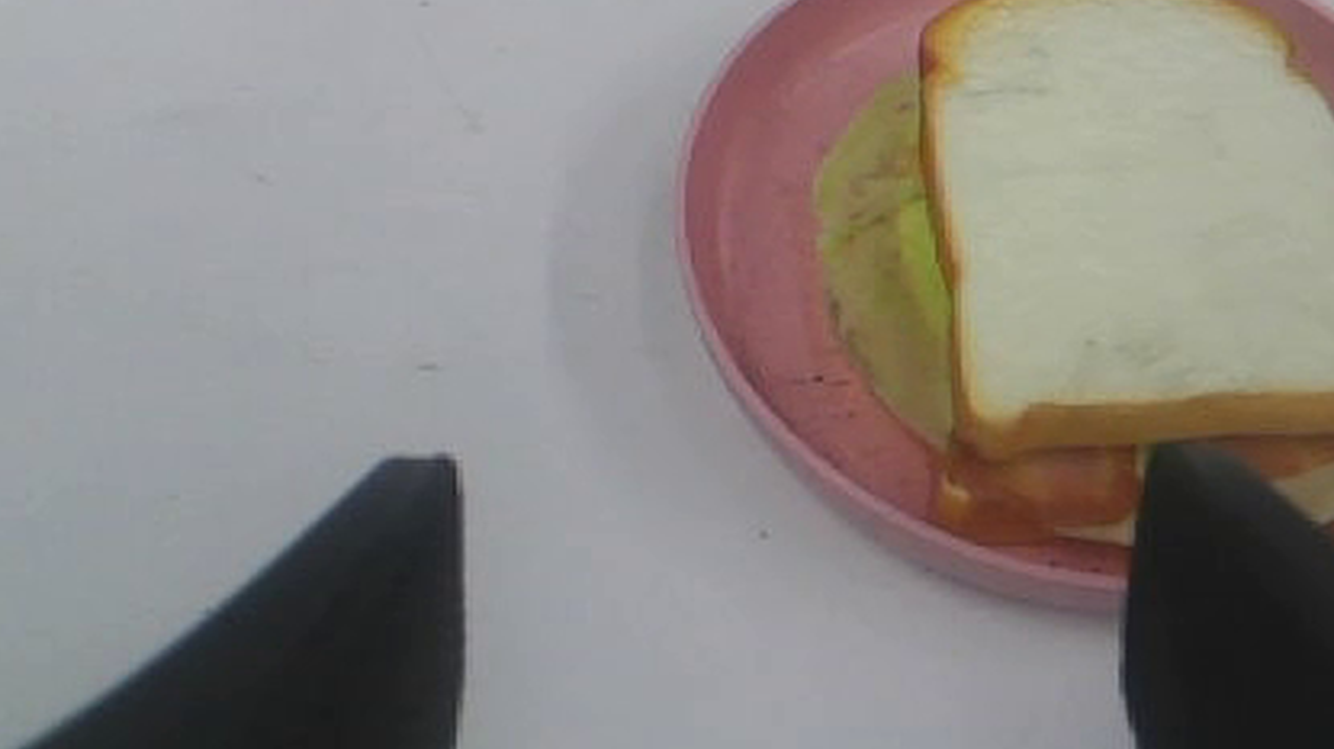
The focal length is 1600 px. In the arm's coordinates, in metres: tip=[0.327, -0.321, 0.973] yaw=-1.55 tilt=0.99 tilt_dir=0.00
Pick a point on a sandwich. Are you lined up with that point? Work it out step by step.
Sandwich: pixel (1152, 229)
Where the gripper would land if it went straight down: below the picture
Gap right in the picture ≈ 0.094 m
Gap up in the picture ≈ 0.157 m
Picture right, in the arm's axes = (cos(yaw), sin(yaw)) = (cos(-1.55), sin(-1.55)) = (0.021, -1.000)
Picture up, in the arm's axes = (-sin(yaw), cos(yaw)) = (1.000, 0.021)
Move = gap right * picture right + gap up * picture up = 0.094 * (0.021, -1.000) + 0.157 * (1.000, 0.021) = (0.159, -0.091) m
New position = tip + move = (0.327, -0.321) + (0.159, -0.091) = (0.486, -0.412) m
Distance to move = sqrt(0.159^2 + (-0.091)^2) = 0.183 m
Lined up (within 0.02 m)? 0.183 >= 0.02, so no
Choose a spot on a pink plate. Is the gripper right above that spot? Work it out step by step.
Pink plate: pixel (760, 133)
Where the gripper would land if it went straight down: below the picture
Gap right in the picture ≈ 0.004 m
Gap up in the picture ≈ 0.218 m
Picture right, in the arm's axes = (cos(yaw), sin(yaw)) = (cos(-1.55), sin(-1.55)) = (0.021, -1.000)
Picture up, in the arm's axes = (-sin(yaw), cos(yaw)) = (1.000, 0.021)
Move = gap right * picture right + gap up * picture up = 0.004 * (0.021, -1.000) + 0.218 * (1.000, 0.021) = (0.218, 0.001) m
New position = tip + move = (0.327, -0.321) + (0.218, 0.001) = (0.545, -0.320) m
Distance to move = sqrt(0.218^2 + 0.001^2) = 0.218 m
Lined up (within 0.02 m)? 0.218 >= 0.02, so no
